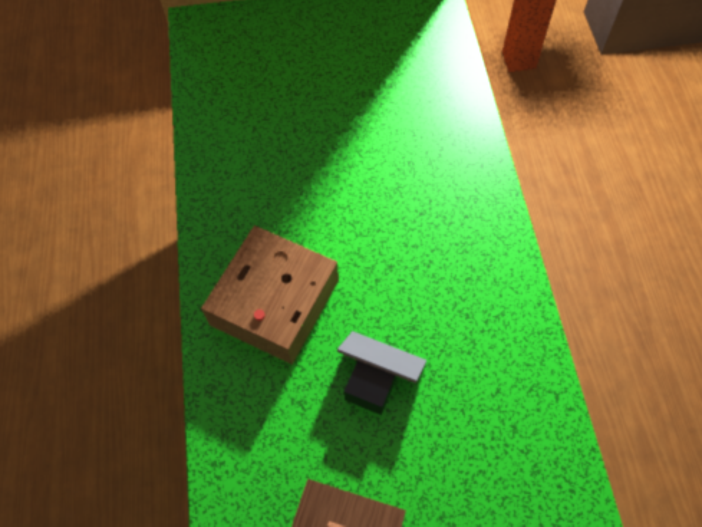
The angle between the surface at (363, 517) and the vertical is 90 deg.
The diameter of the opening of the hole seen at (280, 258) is 2.4 cm.
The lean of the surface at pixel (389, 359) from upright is 45 deg.
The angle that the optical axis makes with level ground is 63 deg.
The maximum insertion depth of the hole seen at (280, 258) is 0.4 cm.
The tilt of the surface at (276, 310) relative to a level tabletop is 0 deg.
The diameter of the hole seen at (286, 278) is 1.8 cm.
